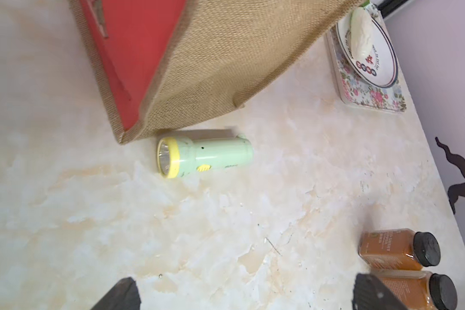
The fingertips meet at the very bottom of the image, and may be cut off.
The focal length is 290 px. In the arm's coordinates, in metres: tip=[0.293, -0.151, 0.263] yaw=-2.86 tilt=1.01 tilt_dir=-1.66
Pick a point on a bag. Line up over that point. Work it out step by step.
Bag: pixel (221, 24)
Spot straight below the gripper: (122, 285)
Error right in the image ~ 0.011 m
Error up in the image ~ 0.161 m
Image right, in the arm's axes = (cos(yaw), sin(yaw)) = (cos(-2.86), sin(-2.86)) = (-0.961, -0.278)
Image up, in the arm's axes = (-sin(yaw), cos(yaw)) = (0.278, -0.961)
Move = error right * image right + error up * image up = 0.011 * (-0.961, -0.278) + 0.161 * (0.278, -0.961) = (0.034, -0.158) m
New position = tip + move = (0.293, -0.151) + (0.034, -0.158) = (0.327, -0.309) m
Distance to move = sqrt(0.034**2 + (-0.158)**2) = 0.162 m
Lined up before moving (within 0.02 m)? 0.162 >= 0.02, so no
